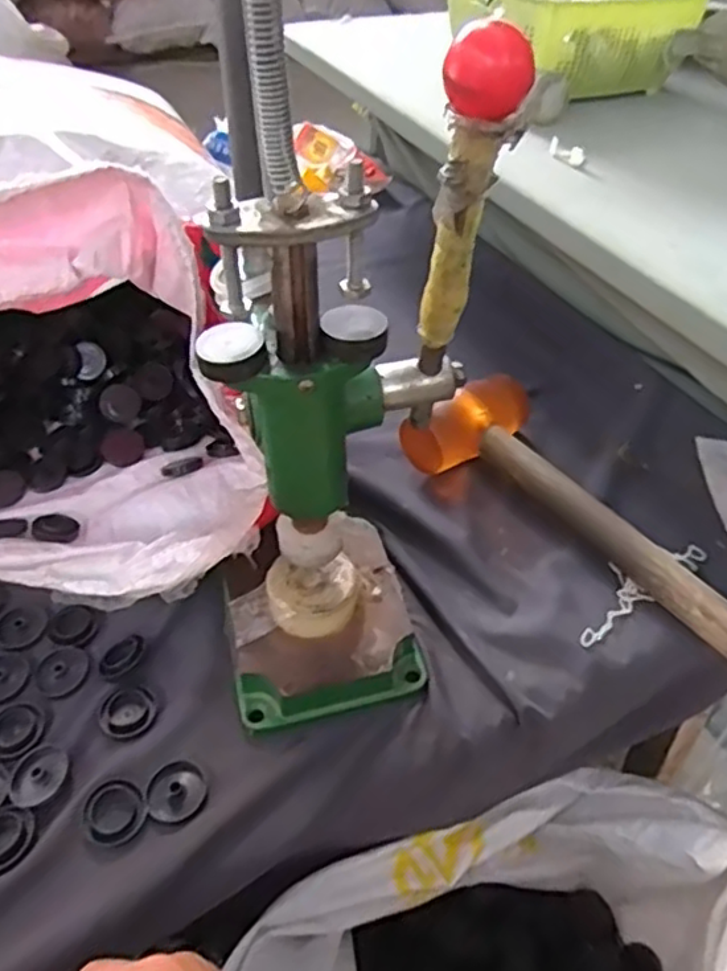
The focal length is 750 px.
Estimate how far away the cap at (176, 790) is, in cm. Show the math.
Endpoints: (177, 762), (176, 826)
Real span ≈ 3.6 cm
Span in the image = √((177 - 176)² + (826 - 762)²) = 64 px
Depth = focal length · real span / span in the image = 750 · 3.6 / 64 = 42.2 cm
